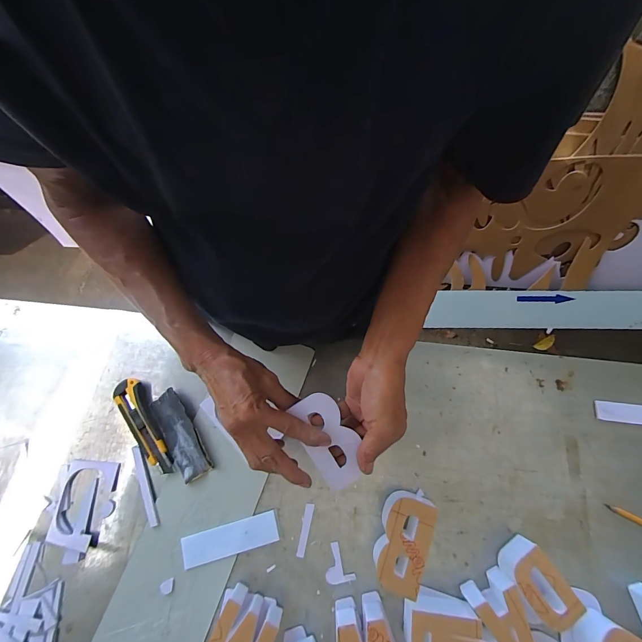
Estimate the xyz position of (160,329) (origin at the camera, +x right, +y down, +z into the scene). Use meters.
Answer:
(-0.177, 0.010, 0.356)

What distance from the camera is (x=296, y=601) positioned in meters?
0.43

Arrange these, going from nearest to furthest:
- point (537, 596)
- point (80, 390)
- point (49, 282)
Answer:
1. point (537, 596)
2. point (80, 390)
3. point (49, 282)

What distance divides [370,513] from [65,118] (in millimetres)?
532

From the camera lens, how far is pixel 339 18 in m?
0.22

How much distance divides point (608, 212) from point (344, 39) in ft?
4.02

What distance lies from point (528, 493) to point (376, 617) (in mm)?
266

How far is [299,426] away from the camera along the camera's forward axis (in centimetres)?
32.9

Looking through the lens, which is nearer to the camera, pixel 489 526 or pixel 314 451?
pixel 314 451

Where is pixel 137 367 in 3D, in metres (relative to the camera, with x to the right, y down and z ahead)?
(-0.305, 0.078, 0.534)

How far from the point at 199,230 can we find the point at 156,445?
13.62 inches

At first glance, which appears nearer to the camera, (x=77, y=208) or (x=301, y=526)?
(x=77, y=208)

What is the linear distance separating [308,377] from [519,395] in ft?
1.09

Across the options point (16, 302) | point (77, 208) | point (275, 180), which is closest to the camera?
point (275, 180)

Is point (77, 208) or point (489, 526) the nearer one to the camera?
point (77, 208)

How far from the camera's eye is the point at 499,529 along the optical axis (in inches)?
17.41

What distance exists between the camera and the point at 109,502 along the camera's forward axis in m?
0.47

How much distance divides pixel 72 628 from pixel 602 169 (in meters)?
1.49

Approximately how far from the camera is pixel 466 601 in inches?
16.12

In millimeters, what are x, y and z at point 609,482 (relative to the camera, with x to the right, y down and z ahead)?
(412, 232, 451)

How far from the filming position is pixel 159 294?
1.152ft

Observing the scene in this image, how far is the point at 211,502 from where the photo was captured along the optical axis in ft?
1.52

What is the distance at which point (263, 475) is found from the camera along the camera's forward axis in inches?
18.68
